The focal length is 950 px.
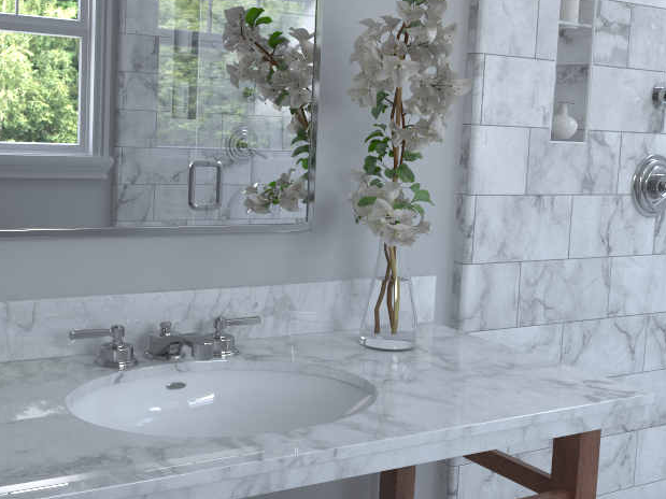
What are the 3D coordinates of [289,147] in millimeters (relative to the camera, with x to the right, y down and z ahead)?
(-88, -208, 1939)

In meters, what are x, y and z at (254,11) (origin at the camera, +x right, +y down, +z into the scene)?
(-0.15, -0.47, 1.85)

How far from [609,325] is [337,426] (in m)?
3.36

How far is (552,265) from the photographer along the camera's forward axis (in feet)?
15.5

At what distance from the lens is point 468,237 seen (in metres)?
2.22

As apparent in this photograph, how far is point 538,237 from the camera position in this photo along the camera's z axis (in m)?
4.82

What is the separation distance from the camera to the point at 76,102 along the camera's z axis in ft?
5.54

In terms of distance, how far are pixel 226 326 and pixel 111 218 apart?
0.33 metres

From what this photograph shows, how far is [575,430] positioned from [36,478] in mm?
887

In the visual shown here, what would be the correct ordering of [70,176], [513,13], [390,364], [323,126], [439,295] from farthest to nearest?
[513,13] > [439,295] > [323,126] > [390,364] > [70,176]

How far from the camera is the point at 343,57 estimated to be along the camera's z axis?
6.59 ft

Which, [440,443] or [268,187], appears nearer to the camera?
[440,443]

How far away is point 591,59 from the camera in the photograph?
5061 mm

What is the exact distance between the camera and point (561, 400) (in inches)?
64.3

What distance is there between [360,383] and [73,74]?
0.75m

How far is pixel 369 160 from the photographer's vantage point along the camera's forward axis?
6.20 feet

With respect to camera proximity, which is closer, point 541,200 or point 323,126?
point 323,126

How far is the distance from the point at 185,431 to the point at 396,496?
1.97ft

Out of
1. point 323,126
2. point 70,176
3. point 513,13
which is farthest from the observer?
point 513,13

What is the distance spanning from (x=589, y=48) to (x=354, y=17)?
3.41 metres

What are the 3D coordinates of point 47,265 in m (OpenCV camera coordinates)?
(-0.52, 0.03, 1.73)

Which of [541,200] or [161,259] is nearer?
[161,259]

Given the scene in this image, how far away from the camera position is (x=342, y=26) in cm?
200
